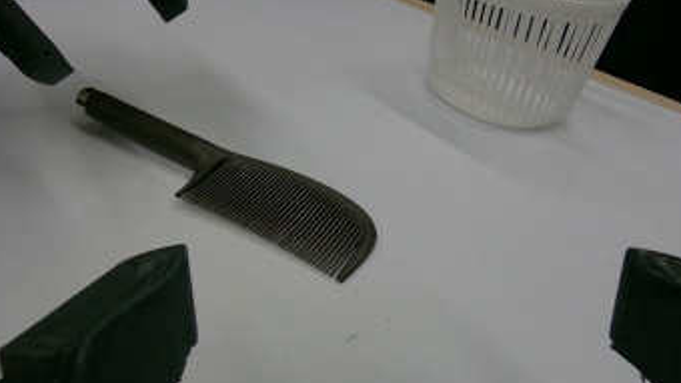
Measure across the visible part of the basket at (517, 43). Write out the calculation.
Actual size ≈ 12.3 cm
Edge pixels: (429, 61), (595, 61)
Apparent size = 595 - 429 = 166 px
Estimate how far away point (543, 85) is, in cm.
31.2
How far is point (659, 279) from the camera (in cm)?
7.7
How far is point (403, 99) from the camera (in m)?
0.359
